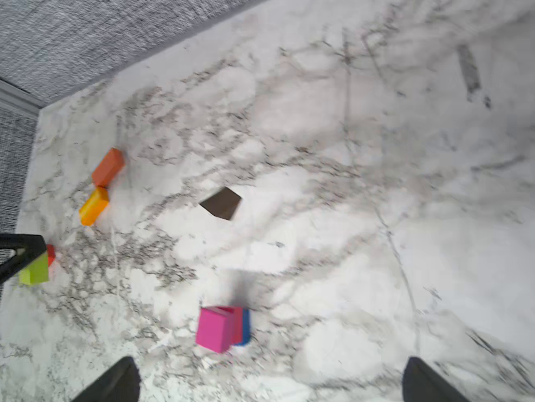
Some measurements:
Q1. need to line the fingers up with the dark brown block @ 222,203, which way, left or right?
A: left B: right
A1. A

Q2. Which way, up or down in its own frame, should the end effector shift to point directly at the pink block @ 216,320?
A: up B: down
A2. B

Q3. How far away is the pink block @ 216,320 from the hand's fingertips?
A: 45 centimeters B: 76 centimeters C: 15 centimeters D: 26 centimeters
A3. C

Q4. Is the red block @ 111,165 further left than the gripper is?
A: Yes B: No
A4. A

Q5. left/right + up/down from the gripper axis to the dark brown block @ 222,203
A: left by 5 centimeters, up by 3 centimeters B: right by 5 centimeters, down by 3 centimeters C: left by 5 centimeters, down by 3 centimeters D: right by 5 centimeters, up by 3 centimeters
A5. C

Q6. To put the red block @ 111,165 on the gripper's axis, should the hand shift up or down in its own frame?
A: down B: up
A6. A

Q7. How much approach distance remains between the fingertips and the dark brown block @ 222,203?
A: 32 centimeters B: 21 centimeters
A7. B

